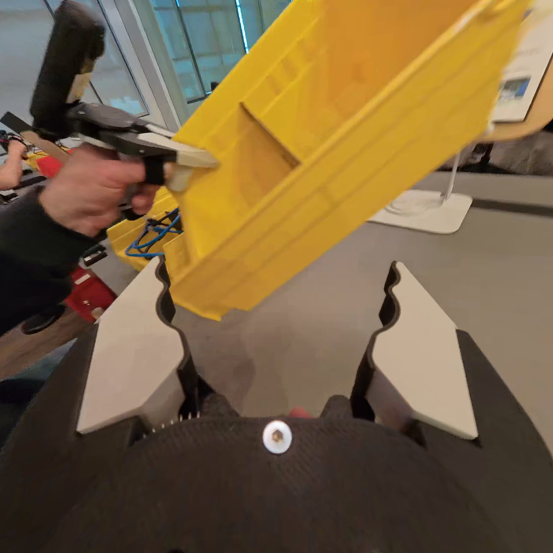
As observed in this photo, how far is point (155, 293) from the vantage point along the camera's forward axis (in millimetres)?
96

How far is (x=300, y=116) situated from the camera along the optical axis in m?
0.30

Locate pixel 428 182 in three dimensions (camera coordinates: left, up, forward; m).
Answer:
(-0.393, 0.247, 0.609)

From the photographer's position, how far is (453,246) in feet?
1.36

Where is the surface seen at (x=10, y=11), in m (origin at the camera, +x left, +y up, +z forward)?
(3.411, 3.407, 2.986)

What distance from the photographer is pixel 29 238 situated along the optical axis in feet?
0.87

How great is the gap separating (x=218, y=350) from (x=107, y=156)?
276 mm

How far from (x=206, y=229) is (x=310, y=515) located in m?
0.29

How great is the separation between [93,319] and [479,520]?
186.9 centimetres

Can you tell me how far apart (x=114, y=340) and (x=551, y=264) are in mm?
532

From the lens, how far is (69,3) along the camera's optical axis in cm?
19.3

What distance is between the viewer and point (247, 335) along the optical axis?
0.36m

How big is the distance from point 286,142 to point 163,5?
6.40m

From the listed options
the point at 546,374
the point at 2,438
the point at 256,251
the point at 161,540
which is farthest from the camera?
the point at 546,374

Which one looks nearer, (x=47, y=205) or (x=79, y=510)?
(x=79, y=510)

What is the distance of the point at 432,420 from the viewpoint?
0.06m

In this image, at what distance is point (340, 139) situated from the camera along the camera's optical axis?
0.445 ft

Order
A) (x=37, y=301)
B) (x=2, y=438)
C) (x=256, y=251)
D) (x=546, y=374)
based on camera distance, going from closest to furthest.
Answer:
1. (x=256, y=251)
2. (x=2, y=438)
3. (x=546, y=374)
4. (x=37, y=301)

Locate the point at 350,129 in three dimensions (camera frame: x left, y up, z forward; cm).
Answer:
(-4.2, 8.4, 13.3)

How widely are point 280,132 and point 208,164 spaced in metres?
0.10

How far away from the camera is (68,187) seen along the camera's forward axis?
258 mm

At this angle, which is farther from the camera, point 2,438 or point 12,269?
point 12,269

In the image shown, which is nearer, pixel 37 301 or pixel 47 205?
pixel 47 205
